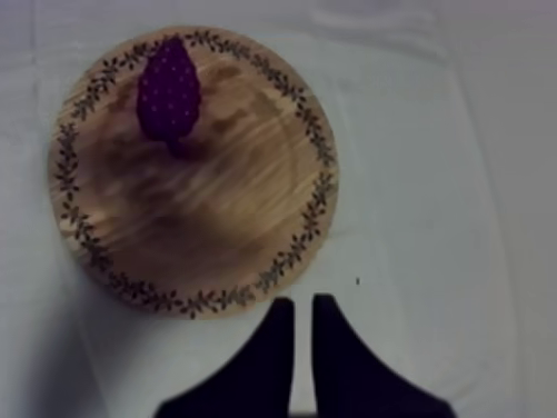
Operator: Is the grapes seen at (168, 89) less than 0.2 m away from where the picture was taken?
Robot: no
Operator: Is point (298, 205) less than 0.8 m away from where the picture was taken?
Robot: yes
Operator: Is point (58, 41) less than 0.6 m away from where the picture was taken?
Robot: yes
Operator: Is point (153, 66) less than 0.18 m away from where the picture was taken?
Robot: no
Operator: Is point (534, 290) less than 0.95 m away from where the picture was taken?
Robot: yes
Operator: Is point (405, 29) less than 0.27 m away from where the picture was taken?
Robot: no
